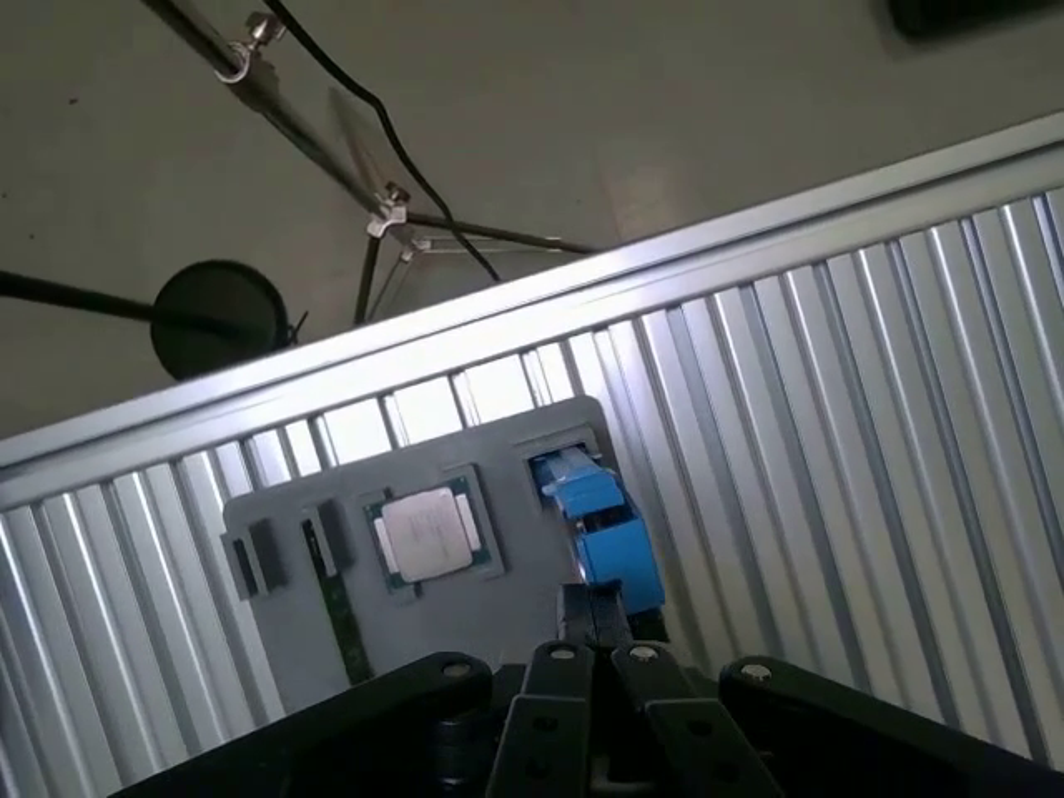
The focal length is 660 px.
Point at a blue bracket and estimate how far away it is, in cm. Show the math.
Position in the image: (589, 494)
Edges: (577, 543), (638, 511)
Apparent size = sqrt((638 - 577)^2 + (543 - 511)^2) = 69 px
Real size ≈ 2.1 cm
Depth = focal length * real size / apparent size = 660 * 2.1 / 69 = 20.1 cm
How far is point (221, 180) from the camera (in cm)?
117.9
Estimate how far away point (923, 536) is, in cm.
34.7
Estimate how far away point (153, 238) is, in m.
1.18
